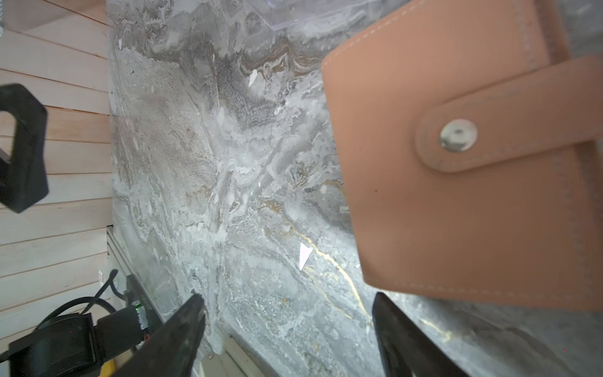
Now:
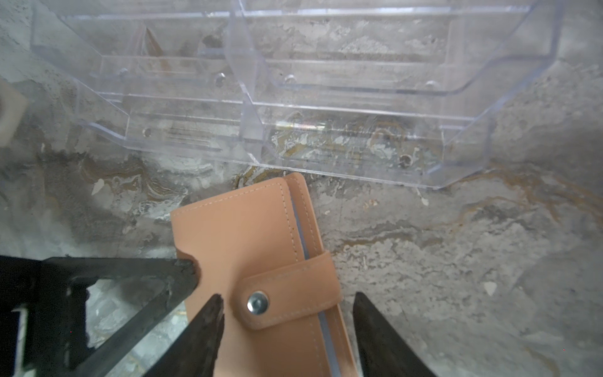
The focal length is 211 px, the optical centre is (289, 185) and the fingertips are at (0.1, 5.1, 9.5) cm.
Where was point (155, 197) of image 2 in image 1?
[301, 71]
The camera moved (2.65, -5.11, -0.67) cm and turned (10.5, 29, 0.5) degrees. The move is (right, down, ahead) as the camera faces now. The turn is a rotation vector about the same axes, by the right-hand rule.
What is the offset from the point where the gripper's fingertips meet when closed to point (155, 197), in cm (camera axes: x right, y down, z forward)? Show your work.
Match in image 1: (301, 71)
Lens distortion: small, but non-square pixels can throw off triangulation
Depth by eye ≈ 14.1 cm
Right of the camera = (x - centre x) × depth / focal length = (155 - 289) × 14.1 / 211 = -9.0 cm
Down from the camera = (y - centre y) × depth / focal length = (197 - 185) × 14.1 / 211 = 0.8 cm
From the fingertips = (right, down, depth) - fingertips = (-9.0, 0.8, 14.1) - (0.1, 5.1, 9.5) = (-9.1, -4.3, 4.6) cm
Between the fingers? no
